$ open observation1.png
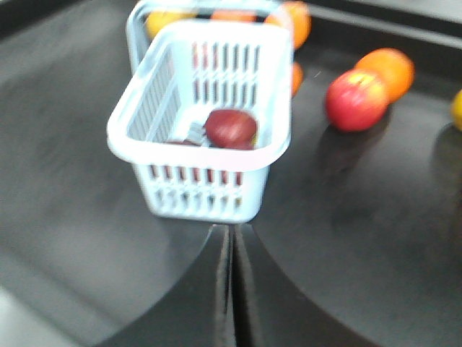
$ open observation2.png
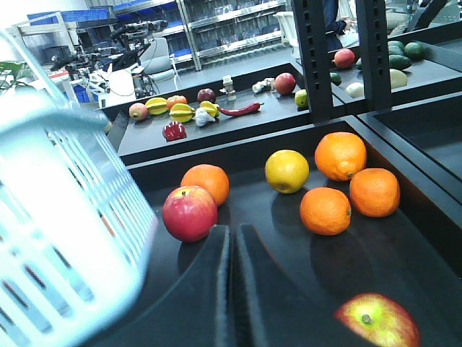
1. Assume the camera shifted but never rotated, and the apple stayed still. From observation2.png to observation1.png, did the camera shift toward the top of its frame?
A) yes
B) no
B)
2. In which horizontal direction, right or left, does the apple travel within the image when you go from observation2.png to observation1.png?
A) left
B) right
B)
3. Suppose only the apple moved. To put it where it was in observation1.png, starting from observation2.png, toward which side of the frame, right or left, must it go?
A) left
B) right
B)
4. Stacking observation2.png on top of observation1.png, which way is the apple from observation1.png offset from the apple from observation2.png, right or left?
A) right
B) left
A)
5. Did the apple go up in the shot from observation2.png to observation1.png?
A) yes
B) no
A)
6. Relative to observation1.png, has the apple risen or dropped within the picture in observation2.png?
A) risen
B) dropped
B)
